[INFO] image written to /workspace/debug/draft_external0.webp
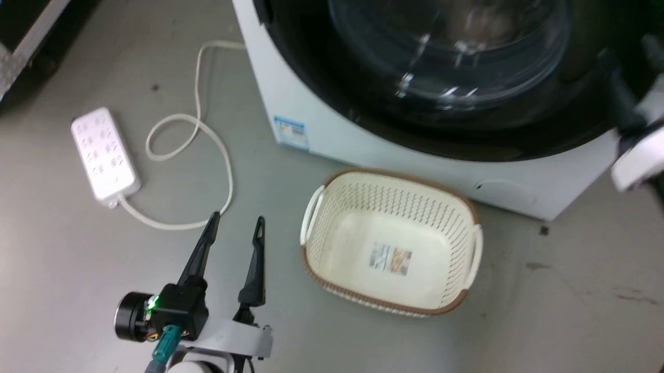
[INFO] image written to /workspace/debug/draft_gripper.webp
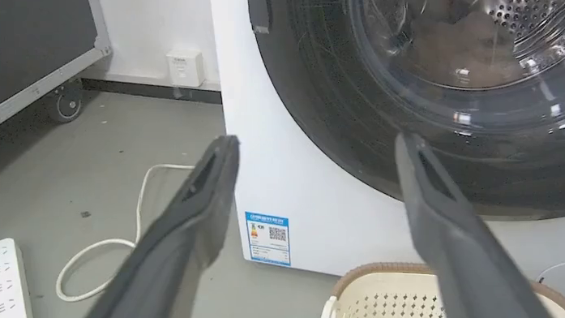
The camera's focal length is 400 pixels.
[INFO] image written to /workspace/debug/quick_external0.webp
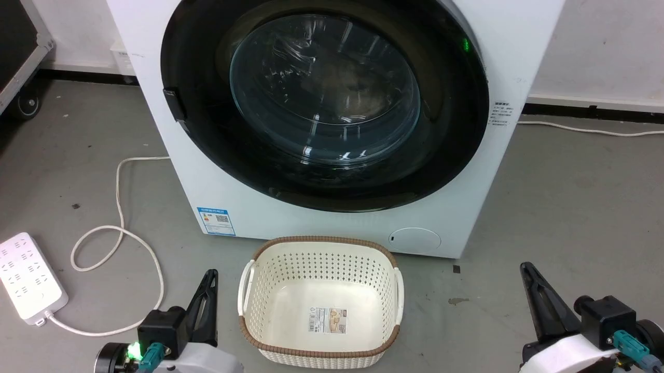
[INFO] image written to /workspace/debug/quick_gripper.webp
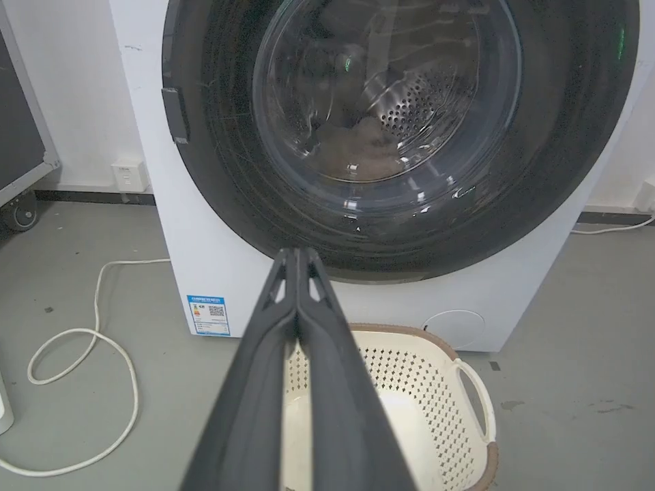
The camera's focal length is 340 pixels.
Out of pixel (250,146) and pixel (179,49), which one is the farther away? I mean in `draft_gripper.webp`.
pixel (179,49)
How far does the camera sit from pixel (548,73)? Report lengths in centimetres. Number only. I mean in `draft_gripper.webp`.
38.9
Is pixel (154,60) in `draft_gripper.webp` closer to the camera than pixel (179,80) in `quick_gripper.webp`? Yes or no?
No.
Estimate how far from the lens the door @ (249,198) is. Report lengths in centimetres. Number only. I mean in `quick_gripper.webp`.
43.2
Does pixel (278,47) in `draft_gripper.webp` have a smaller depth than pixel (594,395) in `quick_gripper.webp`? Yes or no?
Yes.
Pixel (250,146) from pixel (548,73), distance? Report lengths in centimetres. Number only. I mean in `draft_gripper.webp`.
36.5
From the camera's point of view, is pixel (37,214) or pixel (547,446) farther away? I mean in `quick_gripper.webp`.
pixel (37,214)
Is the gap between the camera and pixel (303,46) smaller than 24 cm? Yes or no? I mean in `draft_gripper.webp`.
No.
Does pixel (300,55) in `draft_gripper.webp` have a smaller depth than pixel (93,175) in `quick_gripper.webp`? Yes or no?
Yes.
